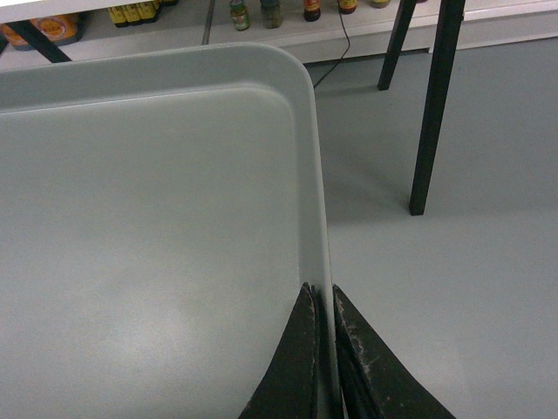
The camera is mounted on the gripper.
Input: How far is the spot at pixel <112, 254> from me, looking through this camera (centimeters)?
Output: 11.7 cm
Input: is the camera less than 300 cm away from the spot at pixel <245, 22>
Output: yes
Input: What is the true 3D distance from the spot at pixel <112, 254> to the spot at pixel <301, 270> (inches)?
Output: 2.5 in
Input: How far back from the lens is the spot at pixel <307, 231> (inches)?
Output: 4.2 in
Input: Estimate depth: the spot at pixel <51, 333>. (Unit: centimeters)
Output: 10.5 cm
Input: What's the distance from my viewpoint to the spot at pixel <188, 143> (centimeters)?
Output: 13.9 cm
